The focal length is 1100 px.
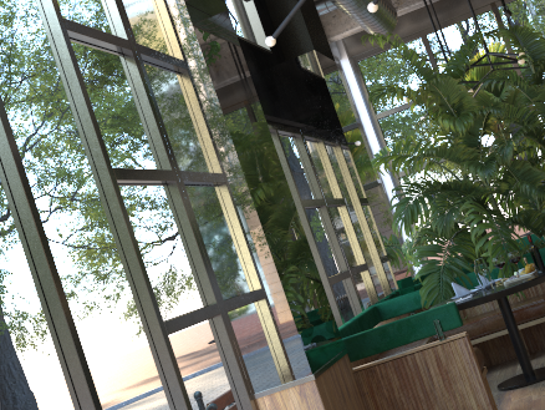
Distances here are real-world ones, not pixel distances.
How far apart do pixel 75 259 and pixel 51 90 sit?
906 millimetres

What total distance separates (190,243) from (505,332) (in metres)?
3.95

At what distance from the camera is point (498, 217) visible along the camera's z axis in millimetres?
10561

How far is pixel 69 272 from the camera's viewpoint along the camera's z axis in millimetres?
4833

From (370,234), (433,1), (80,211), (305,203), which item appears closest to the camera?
(80,211)

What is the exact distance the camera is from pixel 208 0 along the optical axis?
7.05m

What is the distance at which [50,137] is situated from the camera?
202 inches

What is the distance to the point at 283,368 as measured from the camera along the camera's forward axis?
20.9 ft

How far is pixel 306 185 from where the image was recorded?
10.1 m

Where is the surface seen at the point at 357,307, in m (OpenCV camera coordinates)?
(0.79, 0.94, 10.24)

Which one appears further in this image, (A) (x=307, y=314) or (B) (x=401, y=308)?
(B) (x=401, y=308)

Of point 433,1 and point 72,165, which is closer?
point 72,165

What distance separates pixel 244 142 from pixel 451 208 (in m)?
3.92

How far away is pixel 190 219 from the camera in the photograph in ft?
21.2

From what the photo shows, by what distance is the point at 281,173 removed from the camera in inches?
288

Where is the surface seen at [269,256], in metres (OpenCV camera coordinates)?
(-0.02, 0.29, 6.38)

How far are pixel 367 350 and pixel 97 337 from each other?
2804 mm

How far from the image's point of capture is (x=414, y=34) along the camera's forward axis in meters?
14.3

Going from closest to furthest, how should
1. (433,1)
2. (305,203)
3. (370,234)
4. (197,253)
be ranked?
(197,253)
(305,203)
(370,234)
(433,1)

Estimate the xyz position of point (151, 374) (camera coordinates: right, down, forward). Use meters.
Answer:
(-0.58, 0.80, 5.30)

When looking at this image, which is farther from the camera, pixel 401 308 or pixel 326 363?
pixel 401 308

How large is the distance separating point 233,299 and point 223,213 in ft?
1.64

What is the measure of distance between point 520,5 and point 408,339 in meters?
7.95
